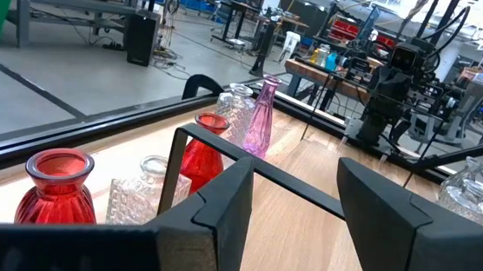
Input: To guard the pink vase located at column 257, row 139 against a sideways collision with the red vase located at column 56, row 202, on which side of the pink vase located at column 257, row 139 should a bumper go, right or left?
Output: left
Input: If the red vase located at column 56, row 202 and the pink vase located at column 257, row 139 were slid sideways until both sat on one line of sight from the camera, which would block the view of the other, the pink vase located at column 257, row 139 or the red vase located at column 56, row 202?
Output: the red vase
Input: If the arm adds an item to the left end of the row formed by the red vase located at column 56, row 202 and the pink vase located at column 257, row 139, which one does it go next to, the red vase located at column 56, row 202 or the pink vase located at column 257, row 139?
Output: the red vase
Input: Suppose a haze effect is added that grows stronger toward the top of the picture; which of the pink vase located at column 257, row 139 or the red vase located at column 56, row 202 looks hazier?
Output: the pink vase
